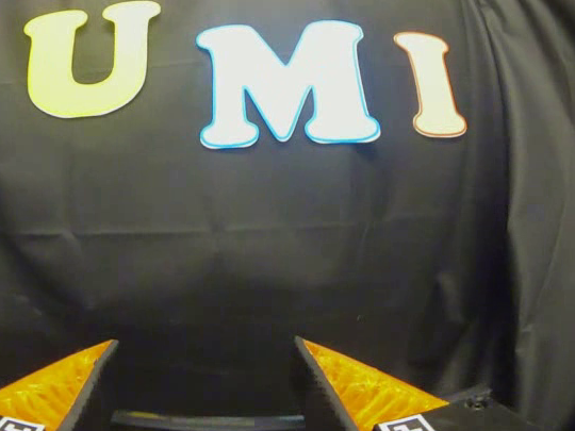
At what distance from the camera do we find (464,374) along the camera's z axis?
0.785 m

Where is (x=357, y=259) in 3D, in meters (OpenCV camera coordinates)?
(0.147, 0.102, 0.711)

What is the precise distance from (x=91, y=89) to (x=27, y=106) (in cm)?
15.7

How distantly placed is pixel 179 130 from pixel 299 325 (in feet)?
1.704

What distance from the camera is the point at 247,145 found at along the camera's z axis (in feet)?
2.137

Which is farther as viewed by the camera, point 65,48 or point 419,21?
point 419,21

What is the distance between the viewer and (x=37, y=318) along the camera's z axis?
0.614 metres

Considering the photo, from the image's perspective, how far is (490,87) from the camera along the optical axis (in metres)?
0.721

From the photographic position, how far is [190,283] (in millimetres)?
658

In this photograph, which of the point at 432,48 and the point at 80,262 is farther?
the point at 432,48

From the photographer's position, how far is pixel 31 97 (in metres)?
0.562

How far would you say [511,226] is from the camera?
67.6 cm

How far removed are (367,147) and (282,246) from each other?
0.285 meters

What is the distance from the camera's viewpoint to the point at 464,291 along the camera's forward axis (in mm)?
795

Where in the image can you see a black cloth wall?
[203,238]

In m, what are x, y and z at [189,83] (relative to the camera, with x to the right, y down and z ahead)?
(-0.186, -0.304, 0.630)

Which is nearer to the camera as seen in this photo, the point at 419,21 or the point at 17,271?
the point at 17,271

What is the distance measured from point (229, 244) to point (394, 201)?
0.355 m
